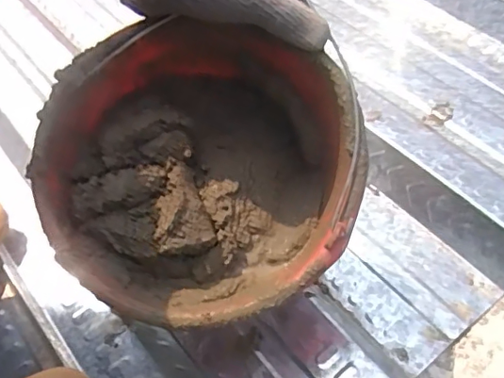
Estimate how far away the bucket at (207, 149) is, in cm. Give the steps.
Endpoints: (27, 173), (367, 173)
Physical size: about 28.2 cm
Size in the image = 367 - 27 = 340 px
Focal length: about 520 px
Depth = focal length * physical size / size in the image = 520 * 28.2 / 340 = 43.1 cm
